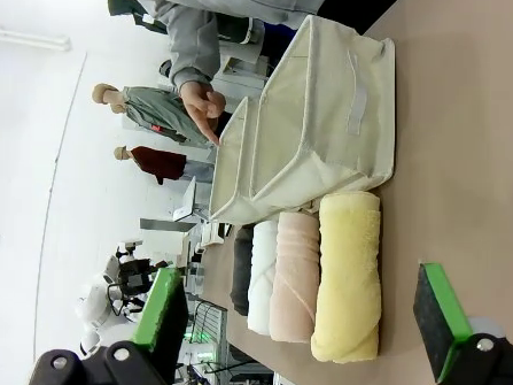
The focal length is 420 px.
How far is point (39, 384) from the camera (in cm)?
7.3
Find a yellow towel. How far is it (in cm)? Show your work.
Position in the image: (349, 292)
Edge pixels: (343, 363), (354, 192)
Size in the image = √((354 - 343)² + (363 - 192)²) = 171 px
Real size ≈ 21.0 cm
Depth = focal length × real size / size in the image = 420 × 21.0 / 171 = 51.6 cm
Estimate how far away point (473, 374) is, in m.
0.082
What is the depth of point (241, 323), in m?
1.067
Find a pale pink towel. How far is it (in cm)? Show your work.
Position in the image: (298, 260)
Edge pixels: (289, 342), (302, 213)
Size in the image = √((302 - 289)² + (342 - 213)²) = 130 px
Real size ≈ 20.8 cm
Depth = focal length × real size / size in the image = 420 × 20.8 / 130 = 67.2 cm
